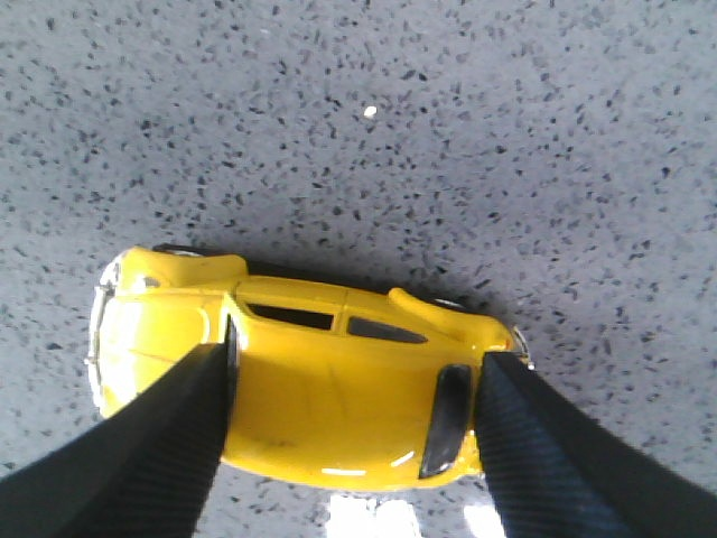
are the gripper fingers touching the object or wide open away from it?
The dark fingers are on either side of the object, close up against it.
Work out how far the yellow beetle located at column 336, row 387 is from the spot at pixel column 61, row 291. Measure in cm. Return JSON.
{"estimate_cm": 8.4}
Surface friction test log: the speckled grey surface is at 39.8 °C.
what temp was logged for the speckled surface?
The speckled grey surface was logged at 39.8 °C.
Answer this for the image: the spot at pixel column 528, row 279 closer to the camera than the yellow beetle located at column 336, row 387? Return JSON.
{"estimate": false}
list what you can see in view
A yellow toy car, a speckled grey surface and two dark gripper fingers.
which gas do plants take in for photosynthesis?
Plants take in carbon dioxide for photosynthesis.
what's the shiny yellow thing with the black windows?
It looks like a small yellow toy car.
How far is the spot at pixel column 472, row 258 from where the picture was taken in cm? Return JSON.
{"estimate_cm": 14.4}
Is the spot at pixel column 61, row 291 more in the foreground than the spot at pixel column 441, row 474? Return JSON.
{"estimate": false}
